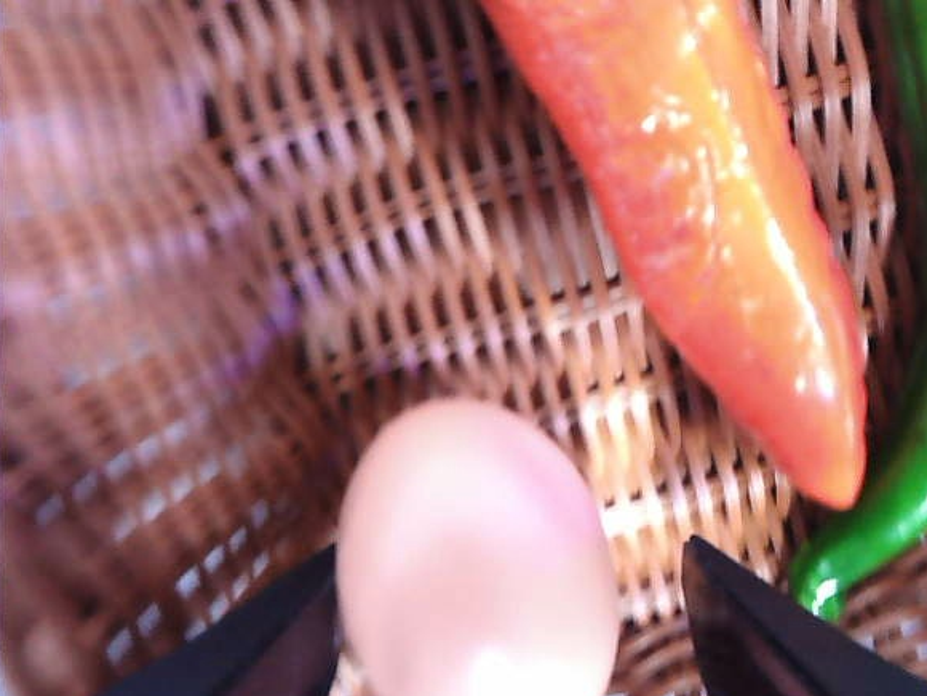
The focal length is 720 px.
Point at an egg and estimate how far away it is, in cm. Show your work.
Location: (477, 583)
Opposite edges: (340, 594), (612, 573)
Span in pixels = √((612 − 340)² + (594 − 573)²) = 273 px
True span ≈ 4.2 cm
Depth = focal length × true span ÷ span in pixels = 720 × 4.2 ÷ 273 = 11.1 cm
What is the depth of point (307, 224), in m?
0.129
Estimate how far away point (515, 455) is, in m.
0.115
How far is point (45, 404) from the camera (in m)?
0.094
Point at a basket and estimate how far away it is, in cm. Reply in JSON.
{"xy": [291, 220], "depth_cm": 12.9}
